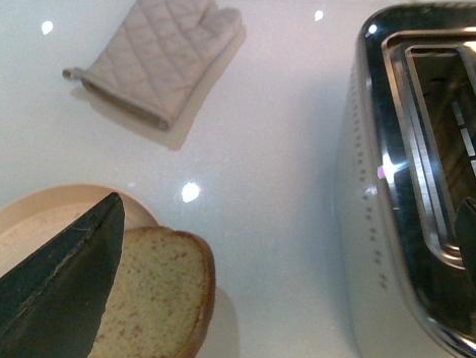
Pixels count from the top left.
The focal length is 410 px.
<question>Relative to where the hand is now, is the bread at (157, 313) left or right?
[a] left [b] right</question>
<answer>a</answer>
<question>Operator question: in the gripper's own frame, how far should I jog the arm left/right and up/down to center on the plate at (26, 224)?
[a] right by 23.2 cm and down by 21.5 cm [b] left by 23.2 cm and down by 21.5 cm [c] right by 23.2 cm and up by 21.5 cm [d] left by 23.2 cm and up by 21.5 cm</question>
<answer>b</answer>
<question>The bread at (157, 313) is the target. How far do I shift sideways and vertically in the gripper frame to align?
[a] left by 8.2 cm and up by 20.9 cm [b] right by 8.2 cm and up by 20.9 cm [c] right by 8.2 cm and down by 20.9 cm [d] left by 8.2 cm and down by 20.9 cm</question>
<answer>d</answer>
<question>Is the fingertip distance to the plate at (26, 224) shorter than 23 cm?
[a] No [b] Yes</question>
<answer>a</answer>
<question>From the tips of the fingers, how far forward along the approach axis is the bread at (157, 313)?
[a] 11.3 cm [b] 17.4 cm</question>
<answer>a</answer>
